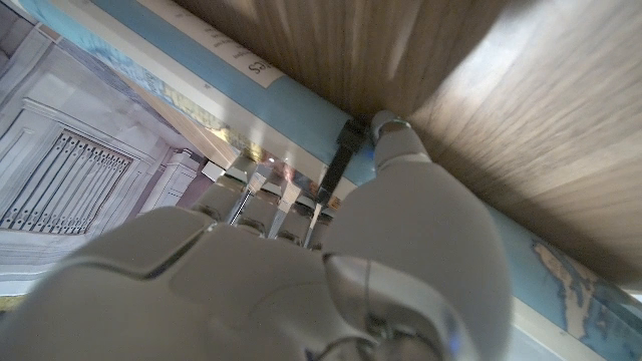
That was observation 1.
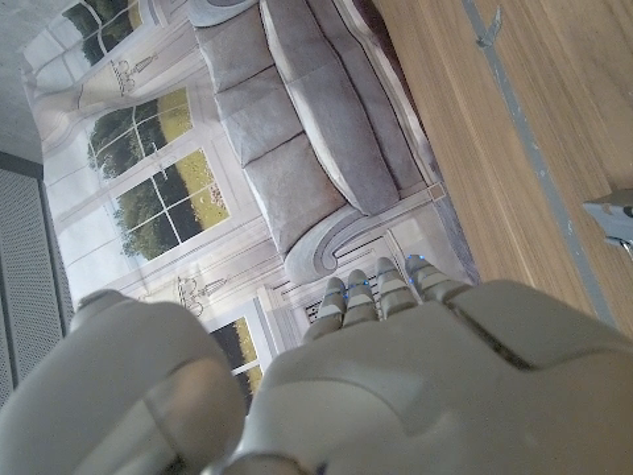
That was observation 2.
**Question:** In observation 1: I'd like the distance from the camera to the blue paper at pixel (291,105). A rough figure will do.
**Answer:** 0.12m

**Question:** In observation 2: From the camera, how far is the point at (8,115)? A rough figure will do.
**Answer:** 1.20m

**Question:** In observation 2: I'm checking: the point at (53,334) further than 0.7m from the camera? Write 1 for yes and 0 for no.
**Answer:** 1

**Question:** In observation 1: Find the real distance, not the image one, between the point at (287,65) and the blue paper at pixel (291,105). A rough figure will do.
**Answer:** 0.03m

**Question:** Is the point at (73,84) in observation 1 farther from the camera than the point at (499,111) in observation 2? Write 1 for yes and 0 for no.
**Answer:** 1

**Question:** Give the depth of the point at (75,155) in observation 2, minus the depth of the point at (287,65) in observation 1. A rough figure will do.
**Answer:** 0.61m

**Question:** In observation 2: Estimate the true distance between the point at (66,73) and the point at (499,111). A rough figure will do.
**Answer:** 1.07m

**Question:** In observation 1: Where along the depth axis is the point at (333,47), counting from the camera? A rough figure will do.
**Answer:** 0.11m

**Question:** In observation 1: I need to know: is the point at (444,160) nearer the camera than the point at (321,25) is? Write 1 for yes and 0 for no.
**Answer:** 0

